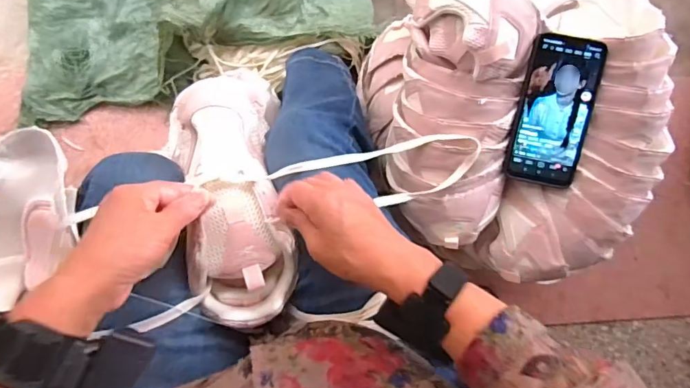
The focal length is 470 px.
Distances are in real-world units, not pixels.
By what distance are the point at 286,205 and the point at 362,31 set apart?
481 mm

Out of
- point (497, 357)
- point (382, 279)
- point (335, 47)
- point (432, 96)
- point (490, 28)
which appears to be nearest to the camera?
point (497, 357)

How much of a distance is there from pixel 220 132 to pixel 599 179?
41.8 centimetres

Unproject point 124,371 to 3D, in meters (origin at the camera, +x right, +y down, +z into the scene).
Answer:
(-0.146, 0.117, 0.330)

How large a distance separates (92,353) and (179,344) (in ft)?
0.403

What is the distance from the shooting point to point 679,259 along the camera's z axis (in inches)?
37.29

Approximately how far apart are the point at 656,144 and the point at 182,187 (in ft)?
1.800

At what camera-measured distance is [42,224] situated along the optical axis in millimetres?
500

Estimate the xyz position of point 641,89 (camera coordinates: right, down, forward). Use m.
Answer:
(0.326, -0.115, 0.492)

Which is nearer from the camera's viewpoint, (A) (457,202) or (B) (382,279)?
(B) (382,279)

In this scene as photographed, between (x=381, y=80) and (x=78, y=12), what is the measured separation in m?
0.565

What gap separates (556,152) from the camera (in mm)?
520

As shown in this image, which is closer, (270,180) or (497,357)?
(497,357)

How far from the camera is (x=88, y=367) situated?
318 mm

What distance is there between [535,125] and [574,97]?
5.1 cm

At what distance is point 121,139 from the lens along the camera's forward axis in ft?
2.928

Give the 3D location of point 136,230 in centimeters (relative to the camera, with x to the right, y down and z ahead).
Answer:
(-14.7, 2.5, 34.3)

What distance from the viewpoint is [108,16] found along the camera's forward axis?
0.848 metres

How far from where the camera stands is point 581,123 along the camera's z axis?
506 millimetres

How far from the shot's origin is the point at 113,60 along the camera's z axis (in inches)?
33.05

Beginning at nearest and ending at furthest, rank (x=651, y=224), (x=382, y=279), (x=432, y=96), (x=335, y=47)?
(x=382, y=279) → (x=432, y=96) → (x=335, y=47) → (x=651, y=224)

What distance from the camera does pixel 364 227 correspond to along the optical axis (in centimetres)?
36.9

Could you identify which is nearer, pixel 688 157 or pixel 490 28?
pixel 490 28
